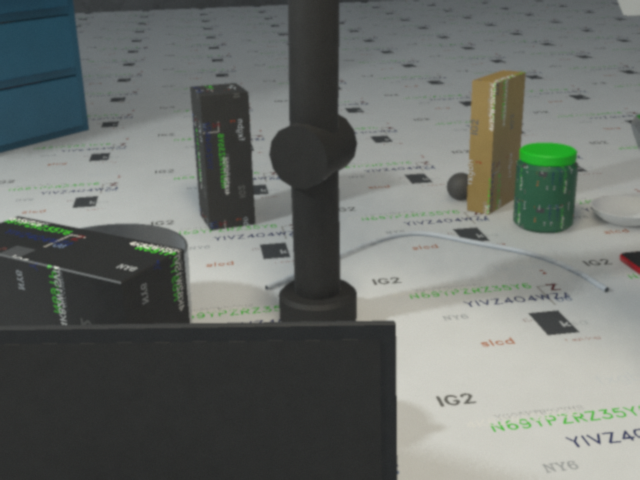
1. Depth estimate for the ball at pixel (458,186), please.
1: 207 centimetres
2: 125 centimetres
2
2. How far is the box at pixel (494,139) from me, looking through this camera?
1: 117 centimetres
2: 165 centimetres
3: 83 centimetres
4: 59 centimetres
1
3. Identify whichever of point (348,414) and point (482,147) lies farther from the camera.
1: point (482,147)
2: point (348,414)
1
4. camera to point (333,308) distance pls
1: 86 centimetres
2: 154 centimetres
1
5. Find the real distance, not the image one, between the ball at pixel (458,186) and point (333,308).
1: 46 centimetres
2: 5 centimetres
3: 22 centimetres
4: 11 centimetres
1
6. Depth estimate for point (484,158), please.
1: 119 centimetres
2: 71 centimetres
1
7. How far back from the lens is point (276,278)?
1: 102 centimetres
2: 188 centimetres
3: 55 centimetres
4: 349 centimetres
1
